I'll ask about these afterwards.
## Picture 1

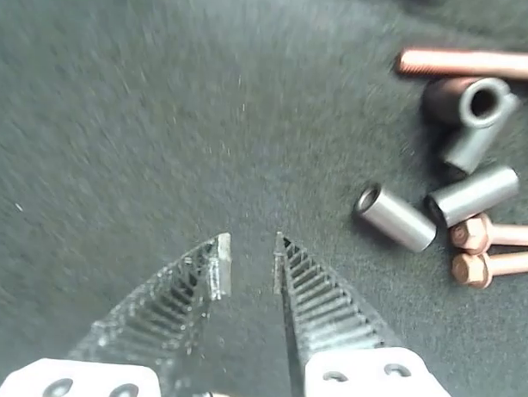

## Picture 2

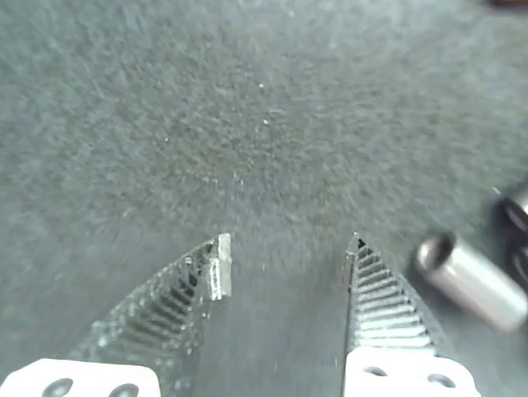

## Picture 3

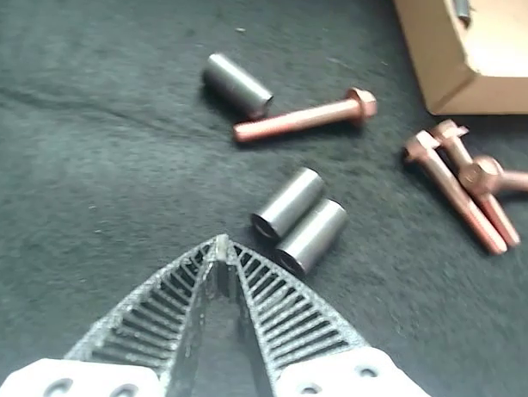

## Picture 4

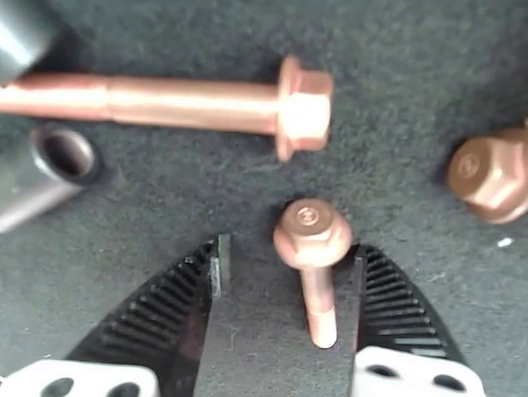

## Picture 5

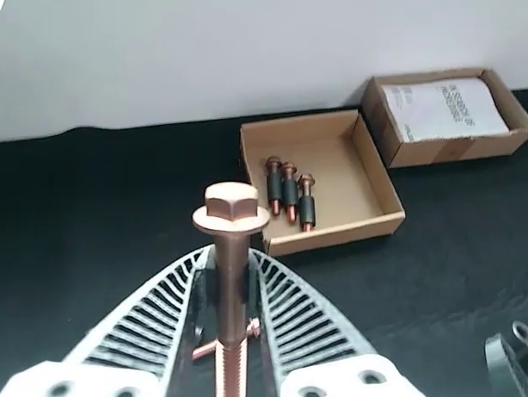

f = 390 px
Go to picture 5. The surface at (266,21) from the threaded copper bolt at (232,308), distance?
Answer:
333 millimeters or so.
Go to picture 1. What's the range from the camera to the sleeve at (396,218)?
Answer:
165 millimeters from the camera.
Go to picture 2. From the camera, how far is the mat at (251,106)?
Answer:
I'd estimate 118 millimeters.
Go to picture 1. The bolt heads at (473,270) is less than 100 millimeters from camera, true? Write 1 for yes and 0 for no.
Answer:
0
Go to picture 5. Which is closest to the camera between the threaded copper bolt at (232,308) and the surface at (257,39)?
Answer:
Pretty sure it's the threaded copper bolt at (232,308).
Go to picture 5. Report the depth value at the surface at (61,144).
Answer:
That's 438 millimeters.
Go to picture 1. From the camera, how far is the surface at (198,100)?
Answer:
Around 155 millimeters.
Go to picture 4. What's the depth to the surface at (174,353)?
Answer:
Estimated at 85 millimeters.
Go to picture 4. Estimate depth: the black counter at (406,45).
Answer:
Approximately 88 millimeters.
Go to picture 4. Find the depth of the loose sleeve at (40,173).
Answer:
Maybe 97 millimeters.
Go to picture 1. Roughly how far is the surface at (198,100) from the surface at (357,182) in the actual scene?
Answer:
Roughly 74 millimeters.
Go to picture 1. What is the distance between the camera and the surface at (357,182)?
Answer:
The depth is 167 millimeters.
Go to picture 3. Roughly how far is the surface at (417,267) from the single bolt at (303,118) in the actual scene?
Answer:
Estimated: 90 millimeters.
